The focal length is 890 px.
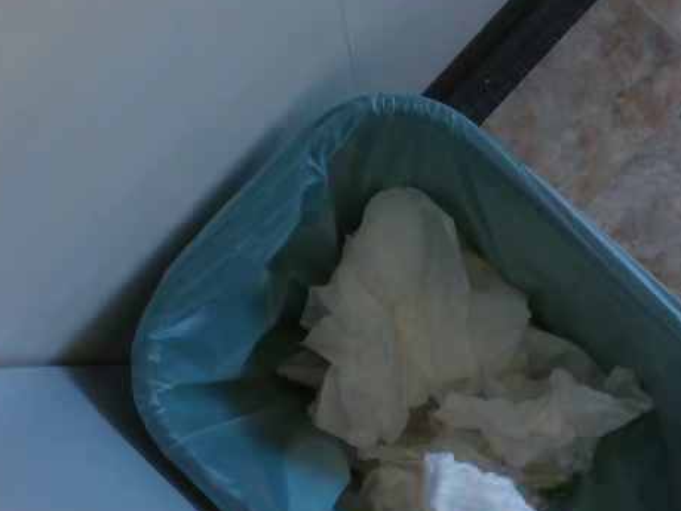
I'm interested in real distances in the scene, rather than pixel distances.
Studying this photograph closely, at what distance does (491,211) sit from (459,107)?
37.0 cm

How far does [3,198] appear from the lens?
36.8 cm

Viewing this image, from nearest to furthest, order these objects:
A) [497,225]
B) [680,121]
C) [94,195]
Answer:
[94,195] < [497,225] < [680,121]

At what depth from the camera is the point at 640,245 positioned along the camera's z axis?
898 millimetres

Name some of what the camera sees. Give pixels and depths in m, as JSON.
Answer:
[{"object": "translucent green bag", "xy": [227, 385], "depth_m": 0.627}]

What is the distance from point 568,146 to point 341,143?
44.2 cm

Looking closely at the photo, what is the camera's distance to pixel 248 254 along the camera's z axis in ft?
1.77

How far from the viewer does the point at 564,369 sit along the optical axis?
694mm

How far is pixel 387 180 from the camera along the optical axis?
0.63 m

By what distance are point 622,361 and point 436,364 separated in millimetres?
140

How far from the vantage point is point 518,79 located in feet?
3.08

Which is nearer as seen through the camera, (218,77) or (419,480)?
(218,77)

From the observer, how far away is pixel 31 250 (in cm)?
41.8

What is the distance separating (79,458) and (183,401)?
0.09m

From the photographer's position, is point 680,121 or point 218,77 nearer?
point 218,77

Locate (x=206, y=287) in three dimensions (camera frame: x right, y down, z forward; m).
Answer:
(-0.079, 0.019, 0.530)

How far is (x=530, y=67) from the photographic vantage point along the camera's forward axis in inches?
36.96

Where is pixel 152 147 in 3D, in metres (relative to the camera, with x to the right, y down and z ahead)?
(-0.091, -0.052, 0.442)
